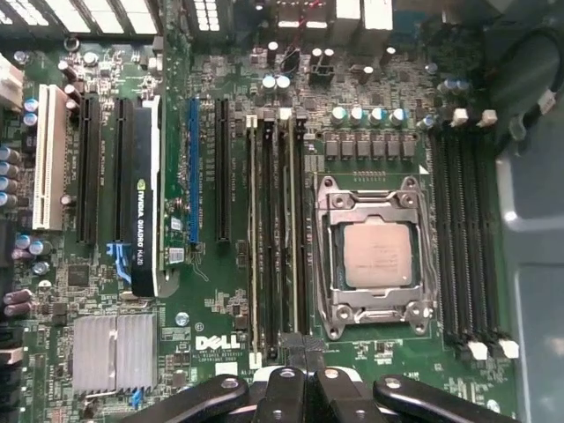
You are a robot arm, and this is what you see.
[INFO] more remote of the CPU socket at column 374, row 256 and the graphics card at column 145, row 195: CPU socket
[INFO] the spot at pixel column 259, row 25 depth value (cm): 23
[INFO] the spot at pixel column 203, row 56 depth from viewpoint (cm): 23
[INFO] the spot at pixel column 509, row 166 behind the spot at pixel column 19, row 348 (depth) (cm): 4
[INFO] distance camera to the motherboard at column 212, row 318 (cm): 21
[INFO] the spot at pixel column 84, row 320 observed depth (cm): 20
